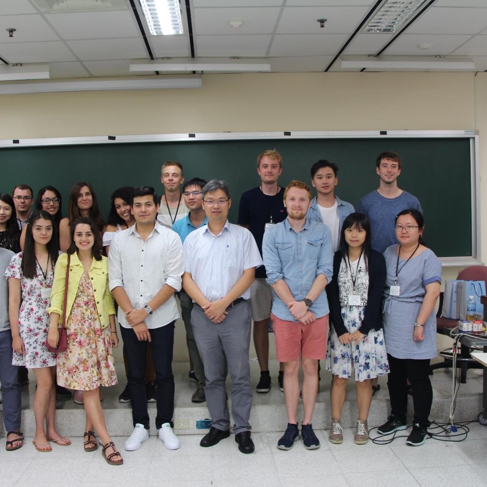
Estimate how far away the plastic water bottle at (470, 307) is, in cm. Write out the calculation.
Endpoints: (471, 295), (470, 321)
Actual span ≈ 19.9 cm
Span in the image = √((471 − 470)² + (321 − 295)²) = 26 px
Focal length ≈ 460 px
Depth = focal length × actual span ÷ span in the image = 460 × 19.9 ÷ 26 = 352.1 cm
